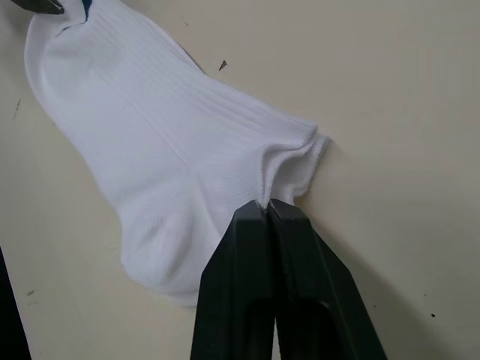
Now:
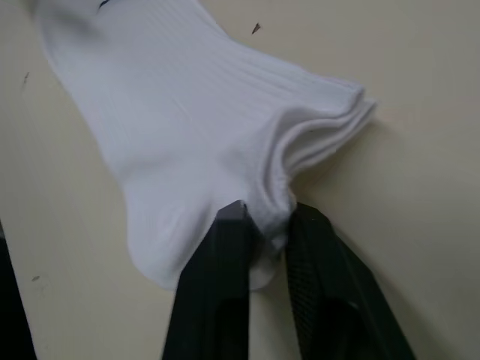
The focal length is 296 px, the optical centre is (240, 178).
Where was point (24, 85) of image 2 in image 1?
[16, 111]
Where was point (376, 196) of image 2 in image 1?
[316, 225]
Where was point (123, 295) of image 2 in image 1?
[106, 308]
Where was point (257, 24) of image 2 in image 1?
[224, 61]
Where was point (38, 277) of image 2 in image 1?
[33, 292]
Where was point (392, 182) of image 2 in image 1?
[330, 213]
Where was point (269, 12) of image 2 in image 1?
[235, 49]
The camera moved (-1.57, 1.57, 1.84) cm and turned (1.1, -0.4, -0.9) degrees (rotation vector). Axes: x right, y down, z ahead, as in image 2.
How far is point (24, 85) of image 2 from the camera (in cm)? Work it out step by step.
Same point in image 1: (16, 111)
Lens distortion: small
Corrected for the turn = (16, 111) rotated by (-1.1, 0.4, 0.9) degrees = (21, 114)
Disparity in y = 114 - 85 = 29 px
Pixels from centre = 114 - 178 = -64 px
Depth = (focal length * move down - pixels from centre * move ahead) / disparity = (296 * 1.57 - (-64) * 1.84) / 29 = (464.72 - (-117.76)) / 29 = 582.48 / 29 = 20.1 cm
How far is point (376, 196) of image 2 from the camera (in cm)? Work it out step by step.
Same point in image 1: (316, 225)
Lens distortion: small
Corrected for the turn = (316, 225) rotated by (-1.1, 0.4, 0.9) degrees = (318, 232)
Disparity in x = 318 - 376 = -58 px
Pixels from centre = 318 - 240 = 78 px
Depth = (focal length * move right - pixels from centre * move ahead) / disparity = (296 * (-1.57) - 78 * 1.84) / (-58) = (-464.72 - 143.52) / (-58) = -608.24 / (-58) = 10.5 cm
